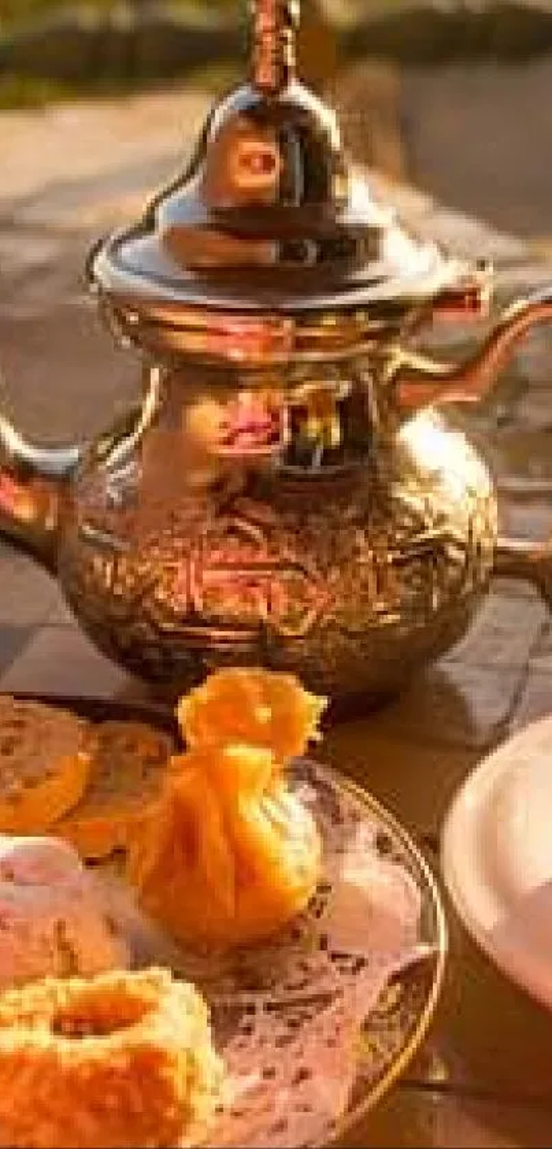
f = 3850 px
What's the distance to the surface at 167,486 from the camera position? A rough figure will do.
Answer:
Around 107 cm.
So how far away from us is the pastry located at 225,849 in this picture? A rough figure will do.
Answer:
Around 93 cm.
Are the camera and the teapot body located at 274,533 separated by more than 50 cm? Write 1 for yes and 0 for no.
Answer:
1
